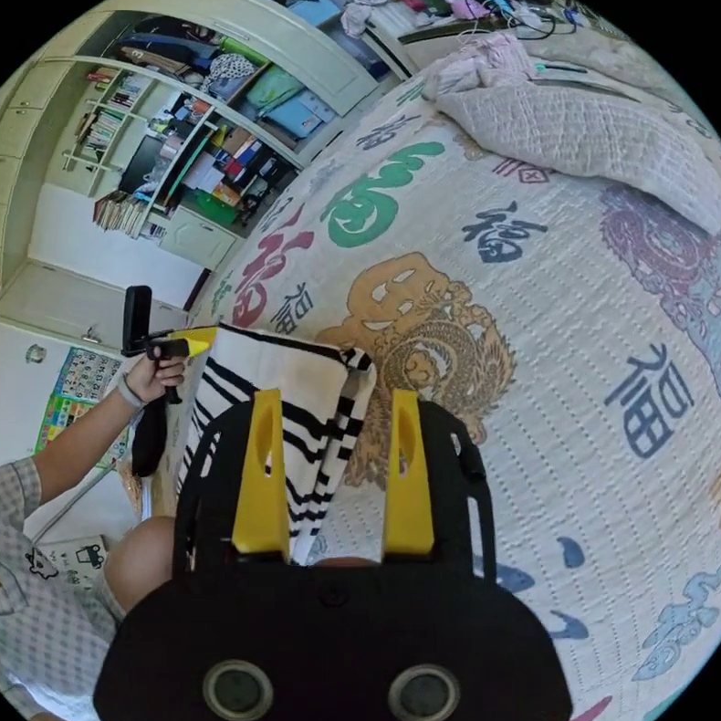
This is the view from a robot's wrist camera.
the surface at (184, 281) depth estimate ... 221 cm
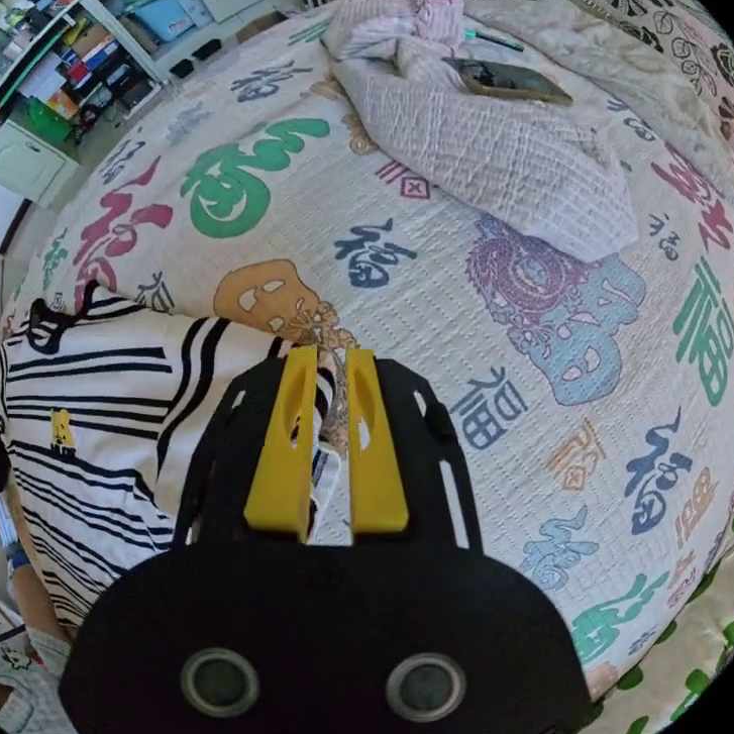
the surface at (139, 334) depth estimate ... 22 cm
